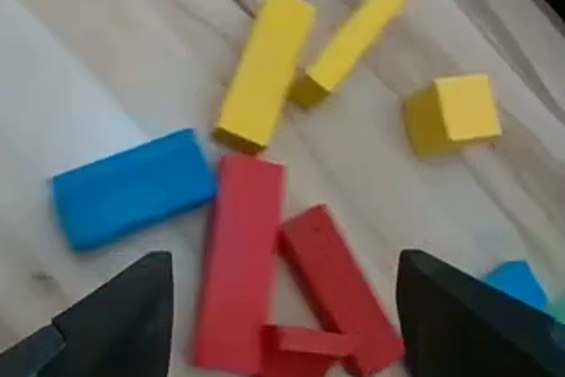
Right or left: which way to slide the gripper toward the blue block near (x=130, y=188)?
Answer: left
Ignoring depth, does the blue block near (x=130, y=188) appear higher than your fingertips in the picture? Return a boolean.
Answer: true
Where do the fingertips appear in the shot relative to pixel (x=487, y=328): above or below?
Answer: above
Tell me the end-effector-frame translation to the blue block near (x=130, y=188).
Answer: left by 0.049 m / down by 0.024 m / forward by 0.110 m
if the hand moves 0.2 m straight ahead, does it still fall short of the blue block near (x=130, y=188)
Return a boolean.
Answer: false
